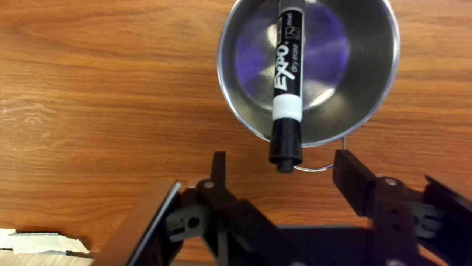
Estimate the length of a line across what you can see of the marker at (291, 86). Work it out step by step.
Actual span ≈ 1.5 cm
Edge pixels: (274, 86), (302, 86)
Span in pixels = 302 − 274 = 28 px
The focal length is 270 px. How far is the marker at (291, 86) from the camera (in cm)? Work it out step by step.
Distance from the camera = focal length × actual span ÷ span in pixels = 270 × 1.5 ÷ 28 = 14.5 cm
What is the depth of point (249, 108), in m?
0.187
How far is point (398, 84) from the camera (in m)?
0.211
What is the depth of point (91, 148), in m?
0.247
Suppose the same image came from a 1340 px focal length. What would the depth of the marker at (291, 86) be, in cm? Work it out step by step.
Distance from the camera = focal length × actual span ÷ span in pixels = 1340 × 1.5 ÷ 28 = 71.8 cm
